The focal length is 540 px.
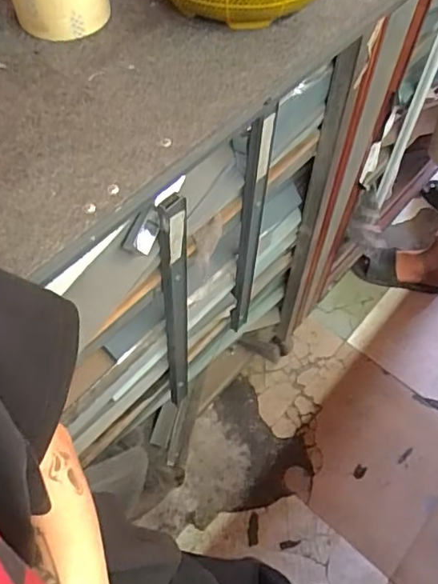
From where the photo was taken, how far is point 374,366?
4.709 feet

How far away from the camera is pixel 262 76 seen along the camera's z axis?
491mm

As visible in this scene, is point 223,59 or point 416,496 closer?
point 223,59

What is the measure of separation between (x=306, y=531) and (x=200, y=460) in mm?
282

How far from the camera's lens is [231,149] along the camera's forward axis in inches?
25.65

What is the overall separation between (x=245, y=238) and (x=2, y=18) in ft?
1.339

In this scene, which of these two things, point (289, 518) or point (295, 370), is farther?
point (295, 370)

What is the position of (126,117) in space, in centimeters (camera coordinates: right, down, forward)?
(-8.0, -15.3, 46.7)

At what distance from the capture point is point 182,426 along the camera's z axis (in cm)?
118.2

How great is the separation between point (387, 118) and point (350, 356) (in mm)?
740

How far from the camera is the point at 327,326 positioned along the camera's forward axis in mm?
1491

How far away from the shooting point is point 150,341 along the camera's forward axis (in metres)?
0.785

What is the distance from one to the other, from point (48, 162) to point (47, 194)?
1.41 inches

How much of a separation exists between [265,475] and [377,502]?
260 millimetres

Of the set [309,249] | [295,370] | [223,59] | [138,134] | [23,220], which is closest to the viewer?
[23,220]

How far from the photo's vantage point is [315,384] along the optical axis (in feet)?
4.606

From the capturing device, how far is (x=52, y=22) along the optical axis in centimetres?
50.5

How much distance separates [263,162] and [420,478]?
95.1 centimetres

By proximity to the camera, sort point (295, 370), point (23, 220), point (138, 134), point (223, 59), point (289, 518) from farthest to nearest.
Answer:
point (295, 370) > point (289, 518) > point (223, 59) > point (138, 134) > point (23, 220)

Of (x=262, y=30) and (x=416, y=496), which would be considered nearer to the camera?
(x=262, y=30)

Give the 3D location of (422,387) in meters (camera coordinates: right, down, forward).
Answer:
(0.521, 0.242, 1.397)

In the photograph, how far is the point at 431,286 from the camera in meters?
1.494

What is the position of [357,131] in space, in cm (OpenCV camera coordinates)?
(21.3, -24.7, 81.7)
